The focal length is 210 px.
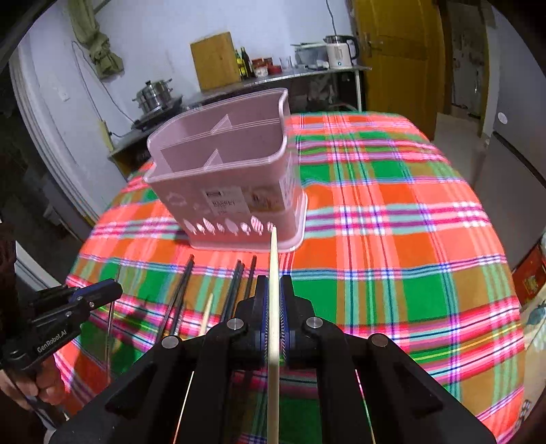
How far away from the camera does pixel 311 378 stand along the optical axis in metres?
0.133

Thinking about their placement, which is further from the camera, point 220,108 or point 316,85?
point 316,85

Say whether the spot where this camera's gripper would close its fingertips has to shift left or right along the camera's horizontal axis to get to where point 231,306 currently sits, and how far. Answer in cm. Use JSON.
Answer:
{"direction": "left", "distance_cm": 3.9}

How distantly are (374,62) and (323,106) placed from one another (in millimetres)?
539

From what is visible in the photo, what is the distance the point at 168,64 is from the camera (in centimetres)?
108.4

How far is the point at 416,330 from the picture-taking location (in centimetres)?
13.1

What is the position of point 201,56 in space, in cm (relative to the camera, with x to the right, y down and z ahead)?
(-51.6, -127.0, 108.7)

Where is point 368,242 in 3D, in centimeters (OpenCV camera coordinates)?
(9.9, 1.4, 19.9)

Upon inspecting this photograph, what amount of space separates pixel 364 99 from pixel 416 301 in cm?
154.4

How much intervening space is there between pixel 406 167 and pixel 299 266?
220 millimetres

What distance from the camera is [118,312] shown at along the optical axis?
21.1 cm

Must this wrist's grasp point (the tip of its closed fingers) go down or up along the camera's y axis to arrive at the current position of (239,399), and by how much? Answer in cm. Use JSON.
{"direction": "down", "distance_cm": 10.5}

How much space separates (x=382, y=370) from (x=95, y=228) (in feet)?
1.822

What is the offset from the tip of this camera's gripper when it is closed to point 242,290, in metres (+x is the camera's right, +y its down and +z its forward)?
(-0.030, 0.025, 0.072)

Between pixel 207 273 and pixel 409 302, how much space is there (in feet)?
0.682

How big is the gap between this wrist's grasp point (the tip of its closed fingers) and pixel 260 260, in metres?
0.093

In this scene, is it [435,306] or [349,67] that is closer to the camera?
[435,306]

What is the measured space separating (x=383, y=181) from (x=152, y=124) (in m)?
1.369

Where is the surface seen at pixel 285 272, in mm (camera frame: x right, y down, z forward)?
(13, 43, 205)

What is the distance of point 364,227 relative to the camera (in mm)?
213

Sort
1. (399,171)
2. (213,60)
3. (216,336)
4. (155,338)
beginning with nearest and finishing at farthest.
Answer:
1. (216,336)
2. (155,338)
3. (399,171)
4. (213,60)

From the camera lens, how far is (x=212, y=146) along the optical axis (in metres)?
0.190

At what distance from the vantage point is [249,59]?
46.11 inches

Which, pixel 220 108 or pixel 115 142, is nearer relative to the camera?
pixel 220 108

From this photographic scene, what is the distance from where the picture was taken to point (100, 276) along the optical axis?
26.1cm

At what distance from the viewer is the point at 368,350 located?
0.204 ft

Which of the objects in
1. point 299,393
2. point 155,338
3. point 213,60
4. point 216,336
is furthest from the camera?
point 213,60
